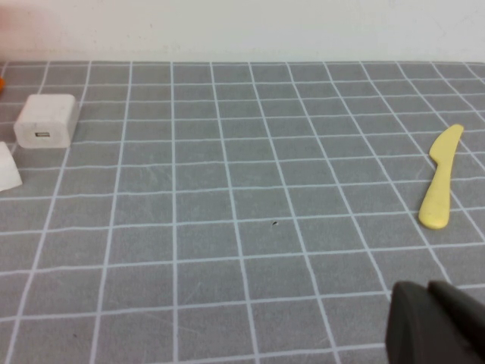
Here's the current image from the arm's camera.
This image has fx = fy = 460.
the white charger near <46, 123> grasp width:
5.5 cm
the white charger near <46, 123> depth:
42.4 cm
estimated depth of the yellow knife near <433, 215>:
39.6 cm
